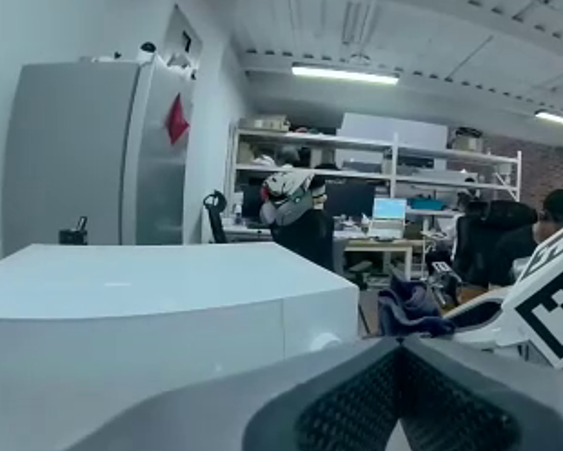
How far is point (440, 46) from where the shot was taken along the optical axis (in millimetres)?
2295

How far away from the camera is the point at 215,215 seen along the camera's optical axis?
7.617 ft

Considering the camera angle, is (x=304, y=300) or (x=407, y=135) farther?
(x=407, y=135)

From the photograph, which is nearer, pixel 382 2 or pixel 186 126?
pixel 186 126

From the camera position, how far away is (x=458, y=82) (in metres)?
2.971

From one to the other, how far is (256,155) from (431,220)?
2396mm

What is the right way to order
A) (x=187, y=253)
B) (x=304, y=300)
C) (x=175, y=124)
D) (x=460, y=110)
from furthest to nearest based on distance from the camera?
1. (x=460, y=110)
2. (x=175, y=124)
3. (x=187, y=253)
4. (x=304, y=300)

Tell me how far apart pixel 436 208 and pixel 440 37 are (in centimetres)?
210.7

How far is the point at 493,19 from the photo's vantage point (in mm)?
1509

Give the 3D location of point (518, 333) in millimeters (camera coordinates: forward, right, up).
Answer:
(142, 161, -85)

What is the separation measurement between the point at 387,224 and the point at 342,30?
2139 mm

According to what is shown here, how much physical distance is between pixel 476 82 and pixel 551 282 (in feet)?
13.558

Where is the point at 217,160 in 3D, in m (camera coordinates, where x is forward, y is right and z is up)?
(3.126, -0.718, 0.685)

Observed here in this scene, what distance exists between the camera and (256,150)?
362.9 centimetres

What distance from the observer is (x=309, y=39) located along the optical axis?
2.830 meters

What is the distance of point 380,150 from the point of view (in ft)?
11.194

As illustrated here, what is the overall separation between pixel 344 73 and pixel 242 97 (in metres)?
1.584

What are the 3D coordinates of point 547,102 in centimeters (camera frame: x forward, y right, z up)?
(256.9, 380.4, 190.5)

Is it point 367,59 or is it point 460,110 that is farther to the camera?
point 460,110

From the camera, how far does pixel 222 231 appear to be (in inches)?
92.21

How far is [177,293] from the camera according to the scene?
298 mm

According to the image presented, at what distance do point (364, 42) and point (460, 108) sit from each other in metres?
1.944

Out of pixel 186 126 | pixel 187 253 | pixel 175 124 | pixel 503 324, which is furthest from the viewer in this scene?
pixel 186 126
